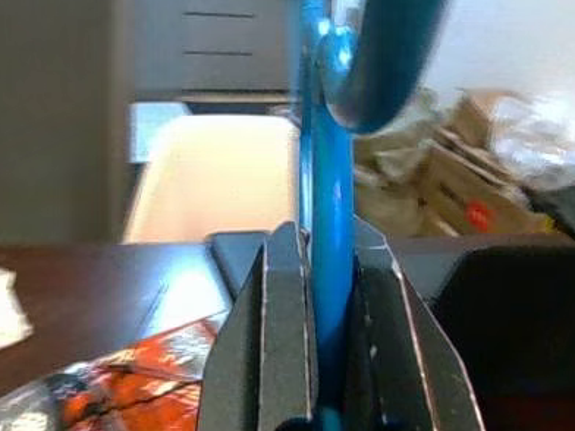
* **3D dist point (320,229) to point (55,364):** 39.1 cm
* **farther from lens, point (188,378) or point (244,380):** Point (188,378)
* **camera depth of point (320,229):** 8.9 cm
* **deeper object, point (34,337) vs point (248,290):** Point (34,337)
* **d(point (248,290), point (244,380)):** 1.5 cm
